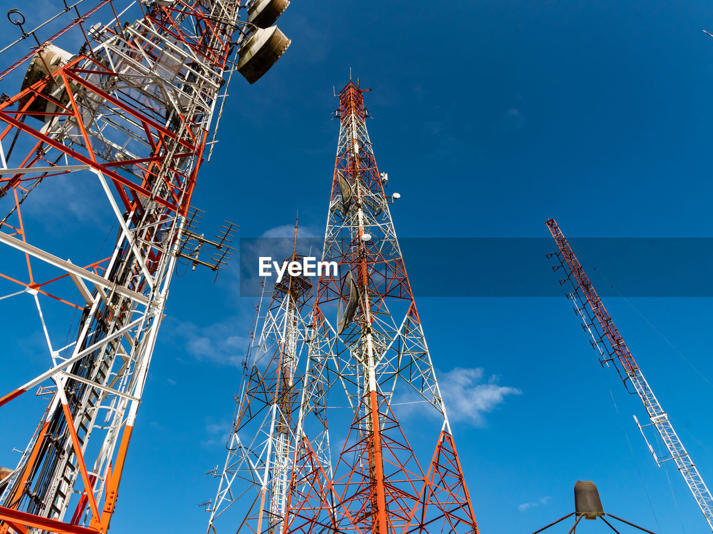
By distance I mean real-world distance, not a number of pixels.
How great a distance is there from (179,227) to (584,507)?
479 inches

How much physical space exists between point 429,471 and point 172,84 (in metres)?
17.2

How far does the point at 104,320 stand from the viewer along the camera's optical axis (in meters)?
11.5

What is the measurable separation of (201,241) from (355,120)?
21.8m

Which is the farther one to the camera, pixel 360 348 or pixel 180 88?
pixel 360 348

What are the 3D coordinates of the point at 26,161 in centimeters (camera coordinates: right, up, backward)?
(-1040, 334, -1424)

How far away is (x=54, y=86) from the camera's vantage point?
14.1 metres

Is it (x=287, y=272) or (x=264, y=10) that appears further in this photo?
(x=287, y=272)

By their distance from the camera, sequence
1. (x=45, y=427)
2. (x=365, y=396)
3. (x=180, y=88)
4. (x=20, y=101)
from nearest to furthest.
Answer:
(x=45, y=427)
(x=20, y=101)
(x=180, y=88)
(x=365, y=396)

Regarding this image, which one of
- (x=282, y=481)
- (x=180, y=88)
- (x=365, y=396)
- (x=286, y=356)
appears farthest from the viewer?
(x=286, y=356)

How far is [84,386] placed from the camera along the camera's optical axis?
35.0ft

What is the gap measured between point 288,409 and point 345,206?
1412 cm

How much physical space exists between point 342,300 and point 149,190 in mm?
12428

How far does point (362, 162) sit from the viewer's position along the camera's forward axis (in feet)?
101

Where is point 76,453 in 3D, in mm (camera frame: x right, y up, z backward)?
(-5296, -3537, -8539)

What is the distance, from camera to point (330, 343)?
76.3ft

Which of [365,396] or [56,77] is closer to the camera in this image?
[56,77]

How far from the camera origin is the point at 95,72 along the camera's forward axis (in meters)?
13.9

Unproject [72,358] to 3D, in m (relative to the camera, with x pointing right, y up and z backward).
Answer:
(-5.84, -1.89, -9.28)

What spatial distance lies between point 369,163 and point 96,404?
23657mm

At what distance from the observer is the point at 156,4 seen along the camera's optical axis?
1787 cm

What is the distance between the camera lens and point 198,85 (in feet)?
55.1

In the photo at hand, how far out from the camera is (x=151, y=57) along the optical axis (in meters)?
16.4
